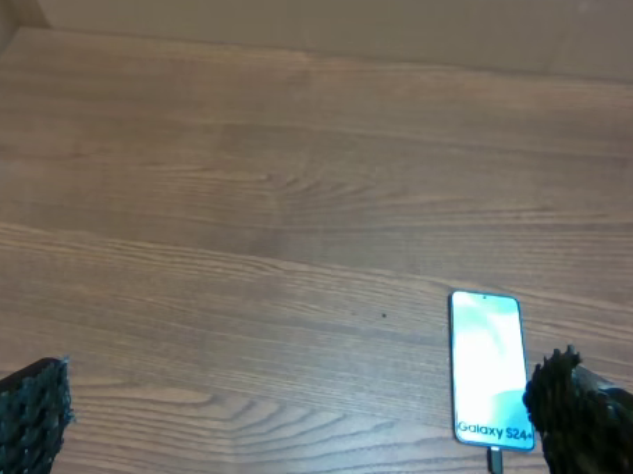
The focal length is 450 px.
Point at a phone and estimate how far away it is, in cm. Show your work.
Position in the image: (491, 424)
Edge pixels: (488, 294), (495, 446)
Size in the image = sqrt((495 - 488)**2 + (446 - 294)**2) = 152 px
True size ~ 15.7 cm
Depth = focal length * true size / size in the image = 450 * 15.7 / 152 = 46.5 cm
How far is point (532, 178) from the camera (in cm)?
59.9
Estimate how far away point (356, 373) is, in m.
0.470
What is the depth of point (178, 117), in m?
0.653
